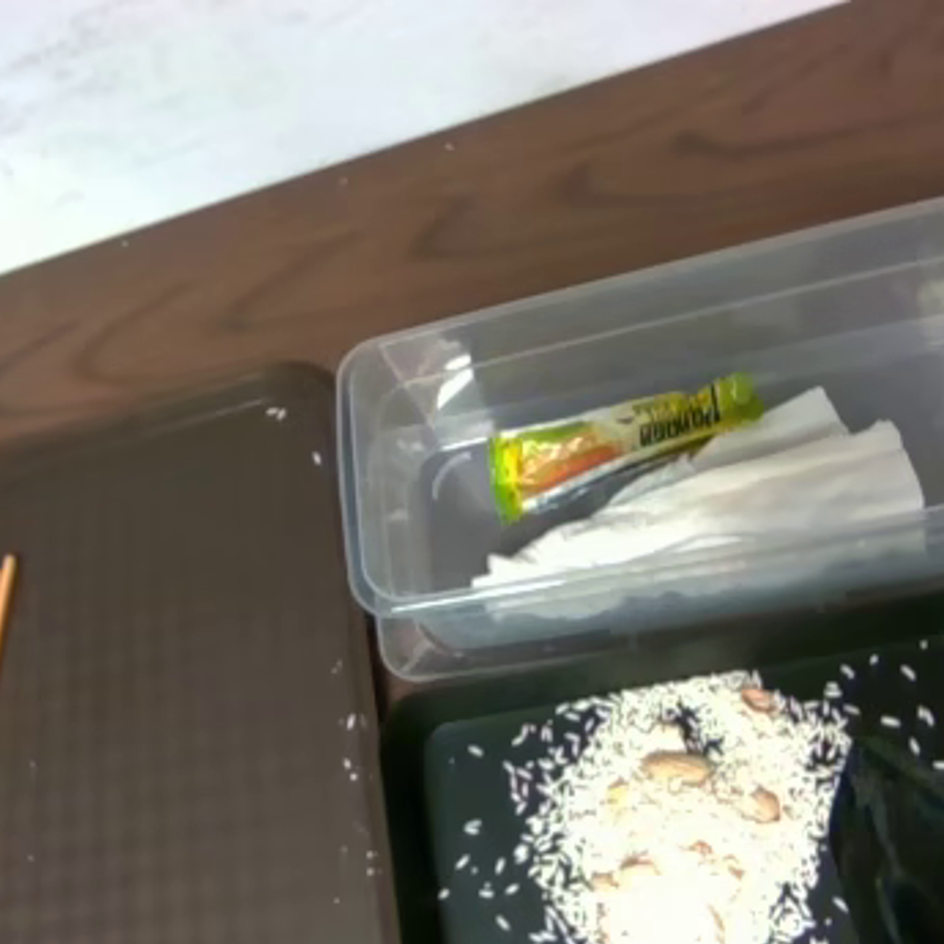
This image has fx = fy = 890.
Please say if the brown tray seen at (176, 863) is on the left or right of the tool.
Left
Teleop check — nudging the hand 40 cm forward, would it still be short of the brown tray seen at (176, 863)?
No
